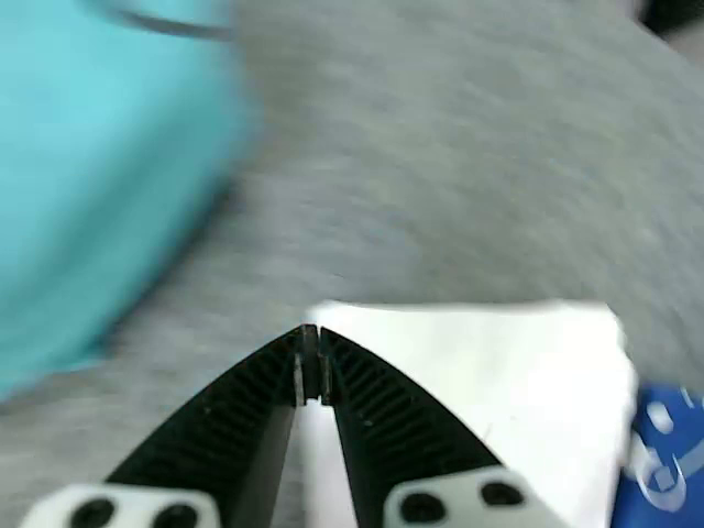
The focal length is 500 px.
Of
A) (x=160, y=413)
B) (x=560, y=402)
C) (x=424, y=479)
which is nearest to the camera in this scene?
(x=424, y=479)

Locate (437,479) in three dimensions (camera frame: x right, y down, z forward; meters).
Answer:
(0.015, 0.034, 0.078)

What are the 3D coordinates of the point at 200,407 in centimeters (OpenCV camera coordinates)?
(-2.7, 2.9, 9.8)

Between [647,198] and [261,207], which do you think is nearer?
[261,207]

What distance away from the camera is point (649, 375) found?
10.84 inches

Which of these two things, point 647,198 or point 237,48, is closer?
point 237,48

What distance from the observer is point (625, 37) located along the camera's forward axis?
27.5cm

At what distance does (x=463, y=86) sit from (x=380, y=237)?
0.285ft

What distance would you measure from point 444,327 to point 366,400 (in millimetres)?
151

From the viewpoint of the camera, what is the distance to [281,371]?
0.370 feet

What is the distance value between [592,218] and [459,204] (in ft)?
0.260

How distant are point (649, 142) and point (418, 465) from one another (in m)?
0.272

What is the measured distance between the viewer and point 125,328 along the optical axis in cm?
21.0

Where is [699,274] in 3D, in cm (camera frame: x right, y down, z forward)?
(20.7, 1.0, 28.8)

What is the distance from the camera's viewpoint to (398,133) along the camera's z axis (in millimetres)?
239

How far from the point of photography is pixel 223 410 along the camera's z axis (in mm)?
97

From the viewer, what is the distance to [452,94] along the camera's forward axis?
0.813ft

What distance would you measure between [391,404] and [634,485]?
0.744ft

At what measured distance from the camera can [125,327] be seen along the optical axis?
0.210 m

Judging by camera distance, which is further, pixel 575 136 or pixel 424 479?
pixel 575 136

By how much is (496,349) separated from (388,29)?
16.5 centimetres

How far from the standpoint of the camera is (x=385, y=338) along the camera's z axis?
0.779 feet

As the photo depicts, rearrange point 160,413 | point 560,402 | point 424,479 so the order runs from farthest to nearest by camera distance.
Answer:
point 560,402 → point 160,413 → point 424,479
